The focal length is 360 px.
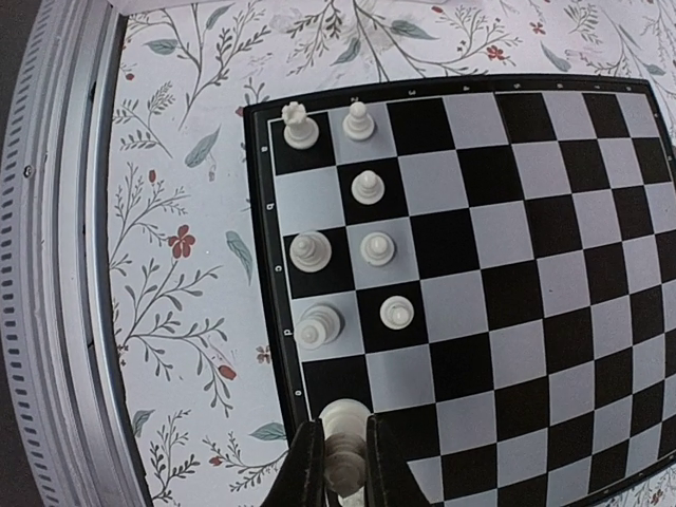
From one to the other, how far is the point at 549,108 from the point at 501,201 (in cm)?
7.0

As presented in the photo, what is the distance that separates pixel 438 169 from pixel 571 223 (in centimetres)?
8.1

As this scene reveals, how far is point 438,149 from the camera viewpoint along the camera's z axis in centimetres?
17.6

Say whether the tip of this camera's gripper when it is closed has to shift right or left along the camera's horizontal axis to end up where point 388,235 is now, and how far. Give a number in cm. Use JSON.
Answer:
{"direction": "right", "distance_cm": 2.2}

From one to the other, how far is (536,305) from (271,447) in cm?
16.5

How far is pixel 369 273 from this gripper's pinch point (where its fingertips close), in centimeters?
9.0

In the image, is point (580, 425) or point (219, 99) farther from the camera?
point (219, 99)

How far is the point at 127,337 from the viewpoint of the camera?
0.195 meters

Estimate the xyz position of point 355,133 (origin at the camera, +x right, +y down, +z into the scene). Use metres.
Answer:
(0.008, -0.059, 0.174)

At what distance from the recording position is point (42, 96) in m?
0.215

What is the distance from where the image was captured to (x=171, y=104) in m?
0.206

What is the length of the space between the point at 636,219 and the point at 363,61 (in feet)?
0.636

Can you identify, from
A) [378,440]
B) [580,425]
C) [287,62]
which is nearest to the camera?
[378,440]

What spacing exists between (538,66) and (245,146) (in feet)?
0.642

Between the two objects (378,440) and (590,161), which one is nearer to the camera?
(378,440)

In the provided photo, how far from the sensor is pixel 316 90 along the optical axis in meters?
0.200

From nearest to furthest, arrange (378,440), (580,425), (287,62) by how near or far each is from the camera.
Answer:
1. (378,440)
2. (580,425)
3. (287,62)

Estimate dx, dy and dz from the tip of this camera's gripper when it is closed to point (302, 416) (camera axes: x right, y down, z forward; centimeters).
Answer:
(-2.0, 3.2, 7.6)

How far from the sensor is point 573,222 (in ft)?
0.554

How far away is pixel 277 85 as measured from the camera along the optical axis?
20.2 cm

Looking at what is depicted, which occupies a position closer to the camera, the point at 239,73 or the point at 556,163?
the point at 556,163

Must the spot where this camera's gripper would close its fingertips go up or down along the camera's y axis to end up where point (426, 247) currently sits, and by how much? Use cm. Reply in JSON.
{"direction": "up", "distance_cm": 5.4}

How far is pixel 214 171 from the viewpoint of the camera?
20.0cm

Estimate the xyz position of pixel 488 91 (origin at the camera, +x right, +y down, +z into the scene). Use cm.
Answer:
(8.4, -9.0, 17.8)

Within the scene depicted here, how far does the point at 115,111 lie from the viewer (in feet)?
0.684

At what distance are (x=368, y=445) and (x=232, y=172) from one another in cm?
16.8

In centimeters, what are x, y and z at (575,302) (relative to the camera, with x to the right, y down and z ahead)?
(12.7, 2.8, 16.5)
